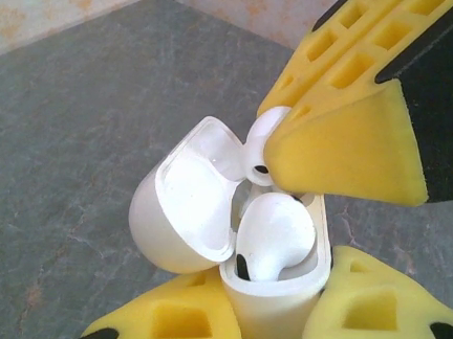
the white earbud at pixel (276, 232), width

0.015m

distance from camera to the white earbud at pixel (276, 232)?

0.075m

